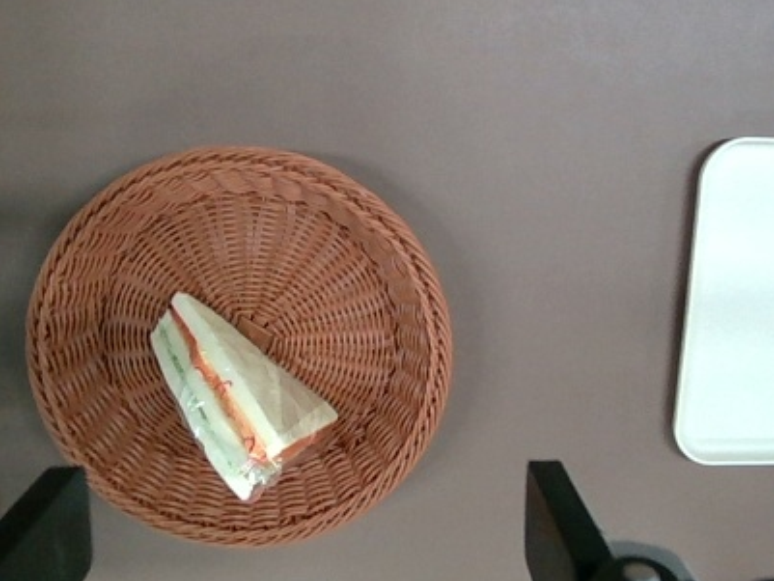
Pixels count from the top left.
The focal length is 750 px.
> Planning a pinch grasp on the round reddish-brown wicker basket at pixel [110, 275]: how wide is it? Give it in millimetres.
approximately 290 millimetres
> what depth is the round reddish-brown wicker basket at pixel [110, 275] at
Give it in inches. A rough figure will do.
approximately 21 inches
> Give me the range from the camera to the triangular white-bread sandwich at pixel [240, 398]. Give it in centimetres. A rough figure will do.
approximately 48 centimetres
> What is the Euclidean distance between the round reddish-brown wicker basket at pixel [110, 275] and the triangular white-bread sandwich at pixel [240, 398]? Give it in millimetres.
approximately 145 millimetres
